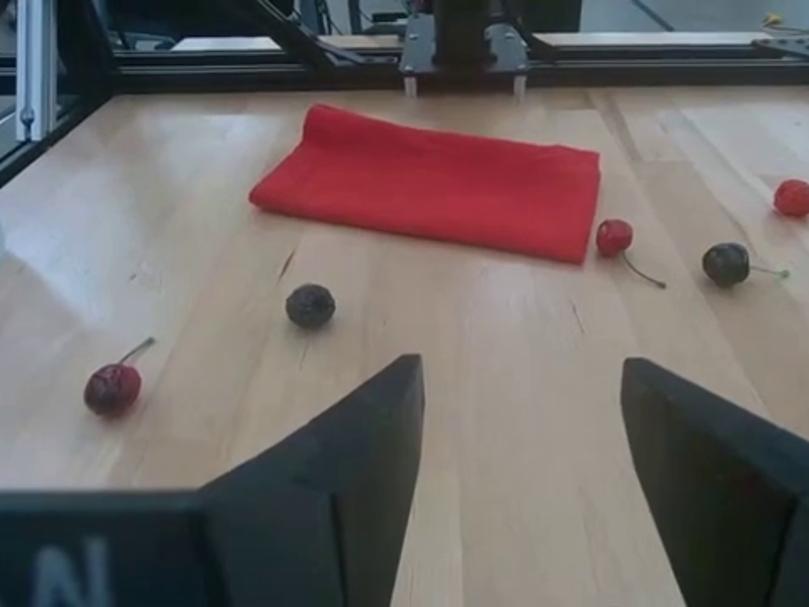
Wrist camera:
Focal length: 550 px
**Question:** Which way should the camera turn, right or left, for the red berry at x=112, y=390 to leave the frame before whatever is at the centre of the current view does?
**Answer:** right

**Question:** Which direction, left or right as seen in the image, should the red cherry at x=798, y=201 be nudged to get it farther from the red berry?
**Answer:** right

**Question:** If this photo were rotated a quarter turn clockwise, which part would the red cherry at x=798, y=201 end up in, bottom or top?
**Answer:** bottom

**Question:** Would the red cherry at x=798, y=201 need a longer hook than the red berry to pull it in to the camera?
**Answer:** yes

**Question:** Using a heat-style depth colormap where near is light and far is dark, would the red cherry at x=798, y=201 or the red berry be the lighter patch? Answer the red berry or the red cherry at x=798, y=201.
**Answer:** the red berry

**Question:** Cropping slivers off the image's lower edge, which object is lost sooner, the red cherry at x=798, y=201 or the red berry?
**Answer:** the red berry

